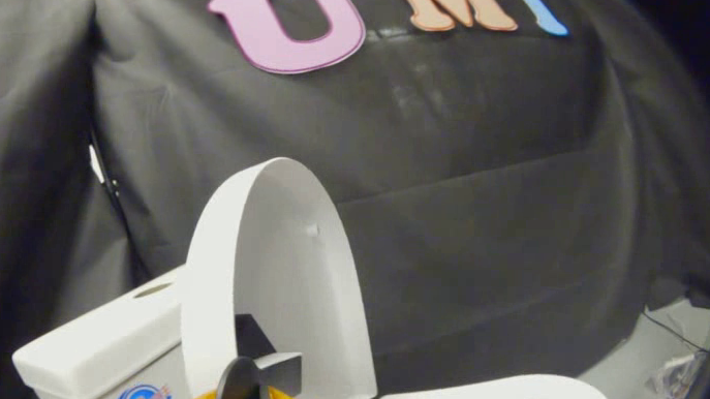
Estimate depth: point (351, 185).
Looks like 64.5 centimeters.
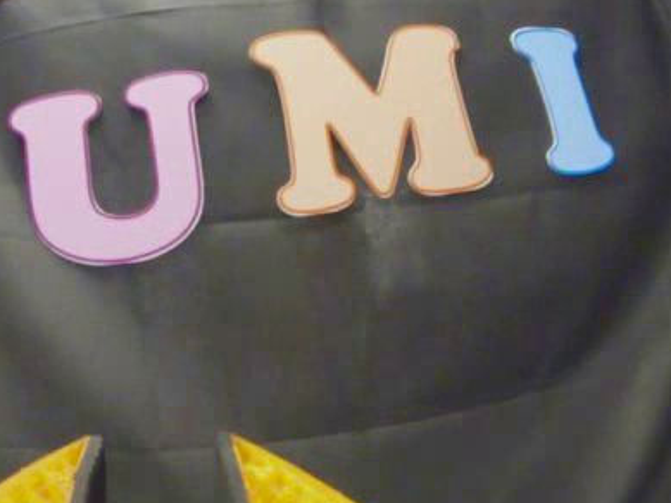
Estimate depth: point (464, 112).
Looks like 81.9 centimeters.
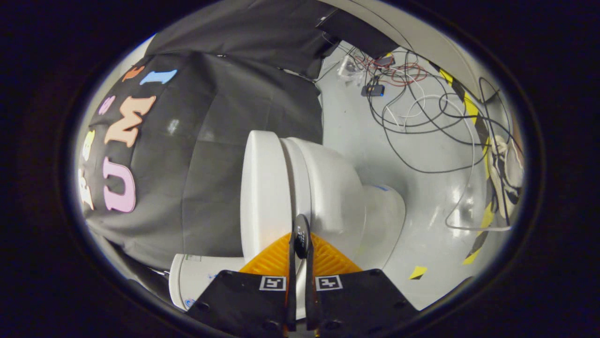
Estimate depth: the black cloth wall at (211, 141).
Looks like 59.7 centimeters.
